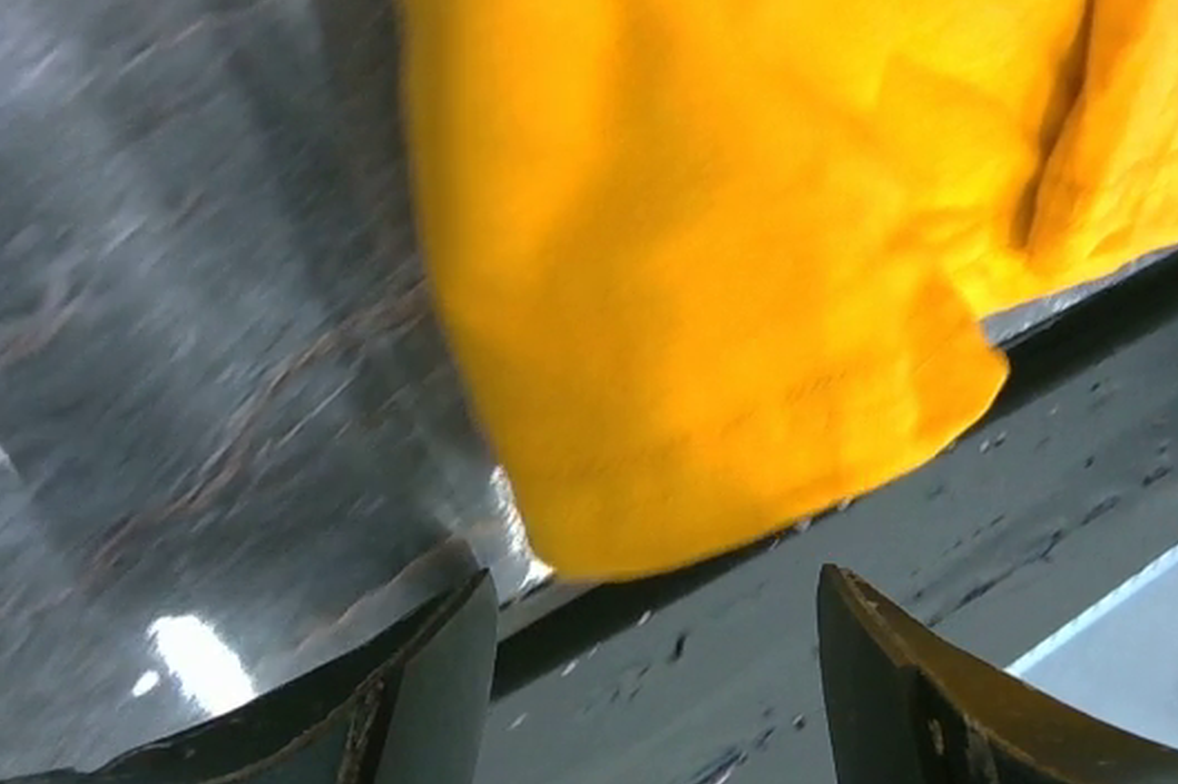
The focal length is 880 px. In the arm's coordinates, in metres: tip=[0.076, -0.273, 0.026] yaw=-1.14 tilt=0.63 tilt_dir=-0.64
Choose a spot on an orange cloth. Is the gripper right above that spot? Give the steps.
Orange cloth: at (735, 185)
Going straight down, the gripper lands at: (601, 541)
Error right in the image ~ 0.013 m
Error up in the image ~ 0.068 m
Image right, in the arm's axes = (cos(yaw), sin(yaw)) = (cos(-1.14), sin(-1.14)) = (0.418, -0.909)
Image up, in the arm's axes = (-sin(yaw), cos(yaw)) = (0.909, 0.418)
Move = error right * image right + error up * image up = 0.013 * (0.418, -0.909) + 0.068 * (0.909, 0.418) = (0.067, 0.017) m
New position = tip + move = (0.076, -0.273) + (0.067, 0.017) = (0.143, -0.256) m
Length of the move = sqrt(0.067**2 + 0.017**2) = 0.069 m
Lined up (within 0.02 m)? 0.069 >= 0.02, so no
